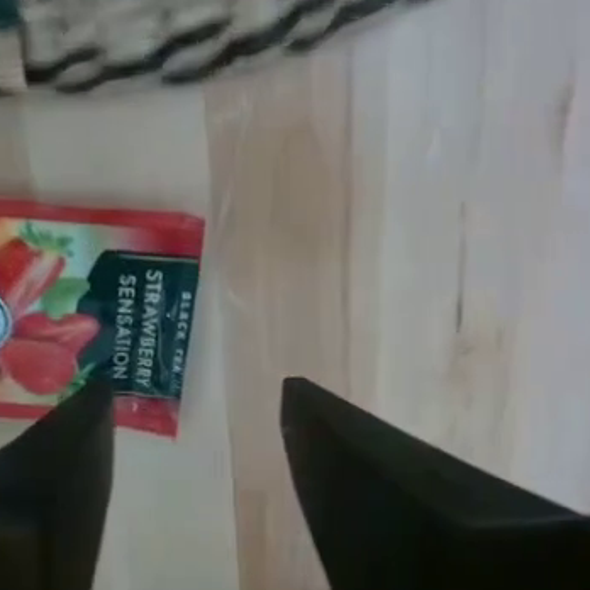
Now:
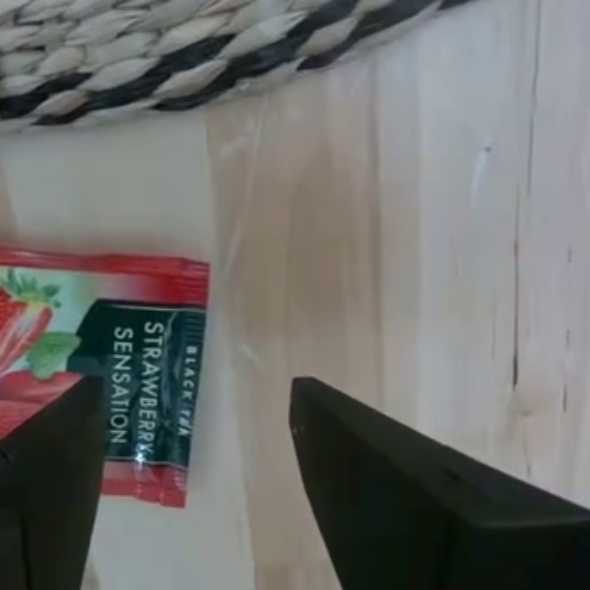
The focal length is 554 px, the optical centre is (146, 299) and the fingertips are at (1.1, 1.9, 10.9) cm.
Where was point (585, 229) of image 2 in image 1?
[521, 199]
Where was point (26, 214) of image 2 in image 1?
[43, 172]
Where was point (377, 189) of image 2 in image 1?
[349, 159]
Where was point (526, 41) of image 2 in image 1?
[480, 33]
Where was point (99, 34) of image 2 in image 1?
[114, 13]
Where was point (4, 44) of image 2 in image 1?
[31, 21]
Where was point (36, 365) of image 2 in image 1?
[50, 307]
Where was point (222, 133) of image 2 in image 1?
[219, 105]
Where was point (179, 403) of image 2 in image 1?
[174, 343]
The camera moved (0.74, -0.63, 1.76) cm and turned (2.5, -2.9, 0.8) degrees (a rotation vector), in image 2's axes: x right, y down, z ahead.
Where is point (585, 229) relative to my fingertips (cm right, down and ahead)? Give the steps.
In image 1: (521, 199)
Lens distortion: small
Corrected for the turn = (521, 199) rotated by (-2.5, 2.9, -0.8) degrees = (559, 215)
Parallax in x = 559 − 585 = -26 px
Pixels from centre = 559 − 146 = 413 px
Depth = (focal length × move right − pixels from centre × move ahead) ÷ parallax = (554 × 0.74 − 413 × 1.76) ÷ (-26) = (409.96 − 726.88) ÷ (-26) = -316.92 ÷ (-26) = 12.2 cm
Right of the camera = (x − centre x) × depth ÷ focal length = (585 − 146) × 12.2 ÷ 554 = 9.7 cm
Down from the camera = (y − centre y) × depth ÷ focal length = (229 − 299) × 12.2 ÷ 554 = -1.5 cm
Offset = (right, down, depth) − fingertips = (9.7, -1.5, 12.2) − (1.1, 1.9, 10.9) = (8.6, -3.4, 1.3) cm
Between the fingers? no
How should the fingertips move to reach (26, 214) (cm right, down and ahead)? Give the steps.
In image 1: (43, 172)
Lens distortion: small
Corrected for the turn = (43, 172) rotated by (-2.5, 2.9, -0.8) degrees = (71, 199)
Parallax in x = 71 − 26 = 45 px
Pixels from centre = 71 − 146 = -75 px
Depth = (focal length × move right − pixels from centre × move ahead) ÷ parallax = (554 × 0.74 − (-75) × 1.76) ÷ 45 = (409.96 − (-132)) ÷ 45 = 541.96 ÷ 45 = 12.0 cm
Right of the camera = (x − centre x) × depth ÷ focal length = (26 − 146) × 12.0 ÷ 554 = -2.6 cm
Down from the camera = (y − centre y) × depth ÷ focal length = (214 − 299) × 12.0 ÷ 554 = -1.8 cm
Offset = (right, down, depth) − fingertips = (-2.6, -1.8, 12.0) − (1.1, 1.9, 10.9) = (-3.7, -3.7, 1.1) cm
Between the fingers? no
